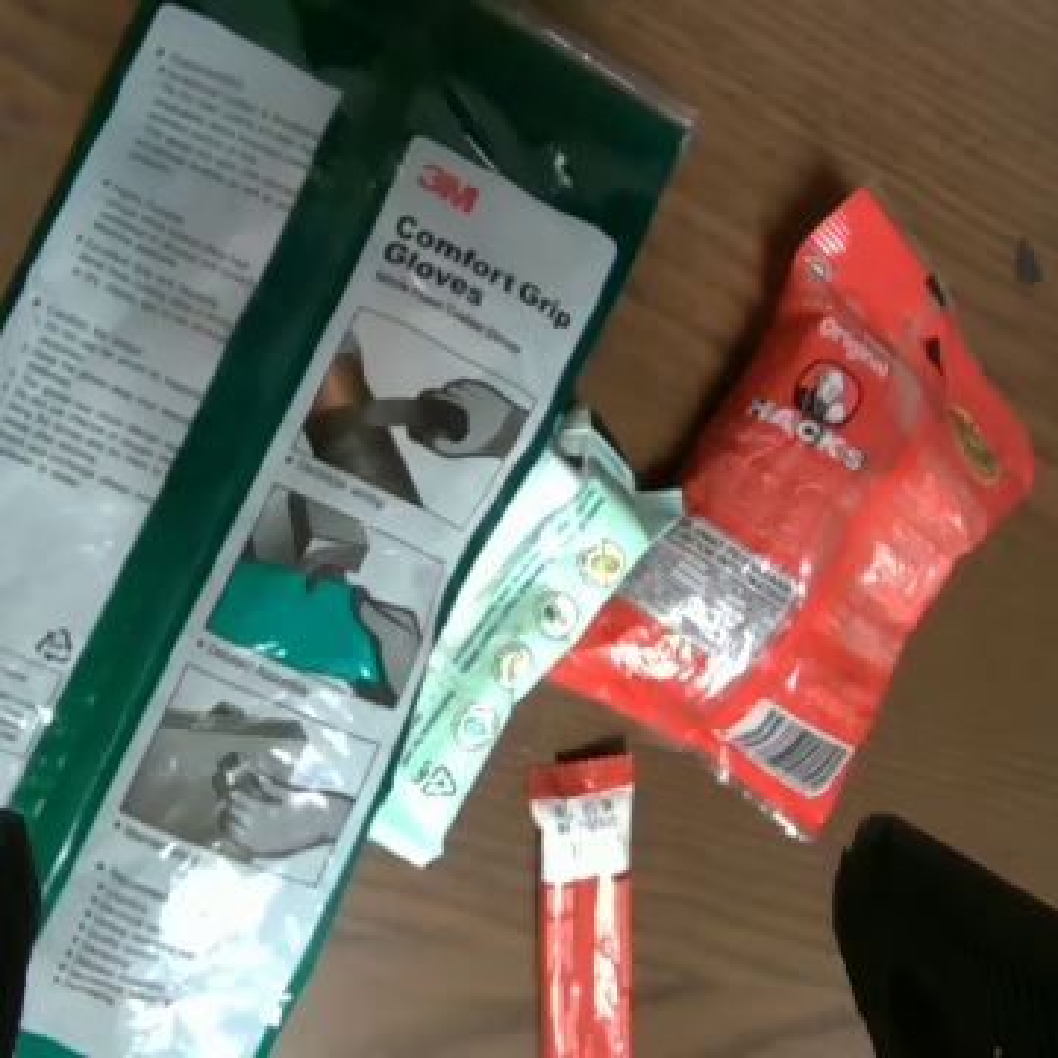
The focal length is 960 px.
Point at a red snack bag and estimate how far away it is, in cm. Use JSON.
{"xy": [865, 465], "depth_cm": 26.2}
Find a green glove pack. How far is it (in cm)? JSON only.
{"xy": [321, 277], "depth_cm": 23.1}
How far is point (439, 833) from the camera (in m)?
0.261
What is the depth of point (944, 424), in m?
0.276
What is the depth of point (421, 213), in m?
0.234
